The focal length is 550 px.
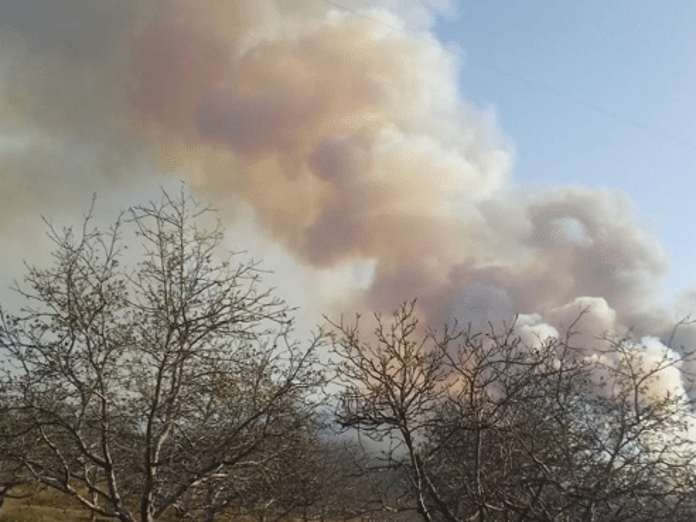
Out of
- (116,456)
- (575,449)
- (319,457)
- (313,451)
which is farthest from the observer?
(319,457)

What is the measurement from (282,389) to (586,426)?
5.66m

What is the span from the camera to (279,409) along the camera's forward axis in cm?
1022

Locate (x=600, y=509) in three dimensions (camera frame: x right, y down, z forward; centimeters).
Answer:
(431, 426, 905)

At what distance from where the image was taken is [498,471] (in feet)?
27.2

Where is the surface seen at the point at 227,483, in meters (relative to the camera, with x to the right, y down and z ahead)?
(-2.57, 4.75, 11.66)

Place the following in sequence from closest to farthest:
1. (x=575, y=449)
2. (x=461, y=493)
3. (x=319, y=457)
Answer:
(x=575, y=449)
(x=461, y=493)
(x=319, y=457)

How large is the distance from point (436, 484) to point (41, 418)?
24.2 ft

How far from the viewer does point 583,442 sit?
9.51m

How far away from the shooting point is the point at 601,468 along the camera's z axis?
340 inches

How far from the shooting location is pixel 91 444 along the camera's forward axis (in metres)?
11.0

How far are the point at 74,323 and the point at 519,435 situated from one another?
7.86 meters

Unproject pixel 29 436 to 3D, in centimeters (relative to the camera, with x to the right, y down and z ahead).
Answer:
(-707, 392, 1238)

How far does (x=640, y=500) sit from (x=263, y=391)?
7.60 metres

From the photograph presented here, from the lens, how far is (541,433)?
28.9 ft

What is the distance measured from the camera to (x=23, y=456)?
9.70m

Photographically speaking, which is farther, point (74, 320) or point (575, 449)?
point (74, 320)

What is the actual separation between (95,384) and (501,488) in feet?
24.0

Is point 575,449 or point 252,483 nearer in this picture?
point 575,449

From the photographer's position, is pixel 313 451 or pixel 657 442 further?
pixel 313 451

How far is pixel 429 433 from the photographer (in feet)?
26.0

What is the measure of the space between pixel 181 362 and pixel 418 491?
229 inches

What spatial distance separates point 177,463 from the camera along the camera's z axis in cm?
1056
